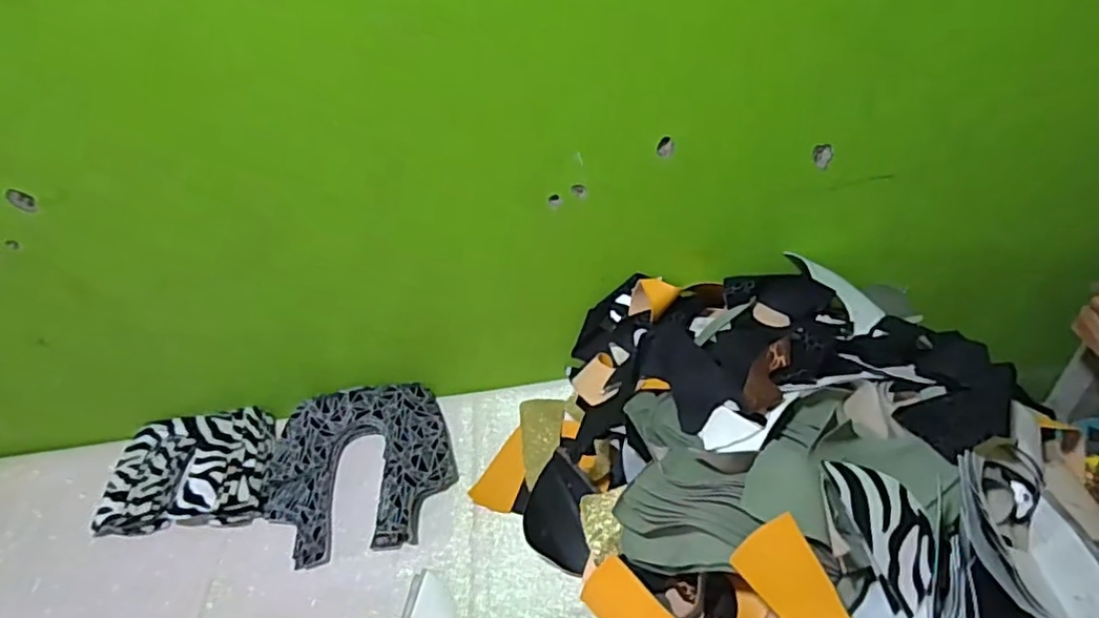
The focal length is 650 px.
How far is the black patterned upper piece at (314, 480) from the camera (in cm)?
70.9
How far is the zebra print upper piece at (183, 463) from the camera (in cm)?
72.6
